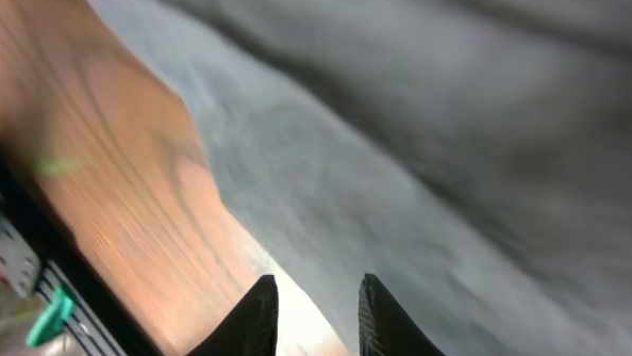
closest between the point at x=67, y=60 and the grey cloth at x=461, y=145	The grey cloth at x=461, y=145
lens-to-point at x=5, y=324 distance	32 centimeters
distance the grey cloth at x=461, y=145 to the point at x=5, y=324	41 centimeters
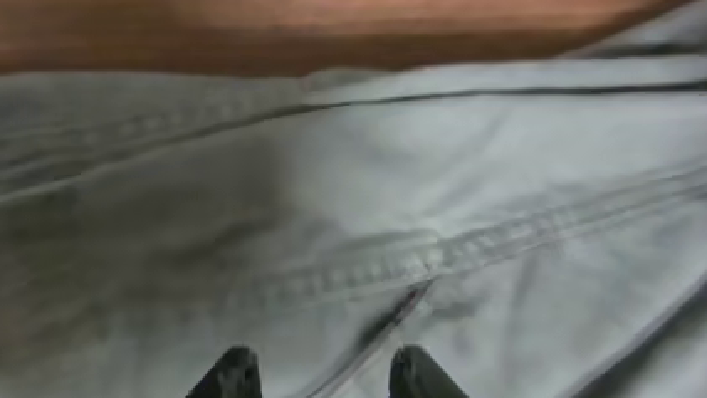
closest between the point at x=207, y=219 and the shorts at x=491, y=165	The point at x=207, y=219
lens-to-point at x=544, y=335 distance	21 centimeters
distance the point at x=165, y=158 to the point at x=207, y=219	2 centimeters
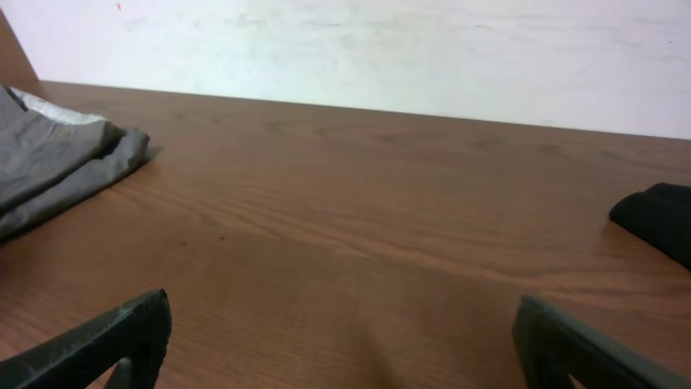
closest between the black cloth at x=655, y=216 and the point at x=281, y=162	The black cloth at x=655, y=216
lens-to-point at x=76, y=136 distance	46 centimeters
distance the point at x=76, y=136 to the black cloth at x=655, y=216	67 centimeters
